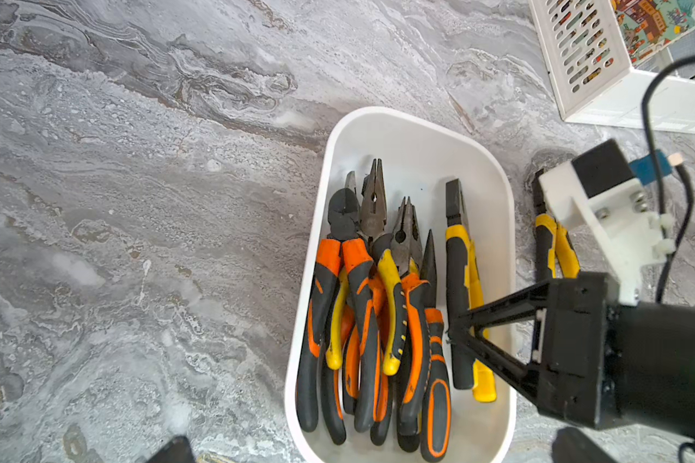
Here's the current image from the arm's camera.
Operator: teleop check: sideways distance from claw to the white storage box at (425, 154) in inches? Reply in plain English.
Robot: Best guess: 1.7 in right.
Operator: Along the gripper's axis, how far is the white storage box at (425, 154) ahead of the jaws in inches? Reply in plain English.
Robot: 9.6 in forward.
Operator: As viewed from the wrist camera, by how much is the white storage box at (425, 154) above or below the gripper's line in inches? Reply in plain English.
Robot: I'd say 0.3 in up.
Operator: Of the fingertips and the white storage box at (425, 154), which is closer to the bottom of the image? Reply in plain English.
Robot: The fingertips are closer to the bottom edge than the white storage box at (425, 154).
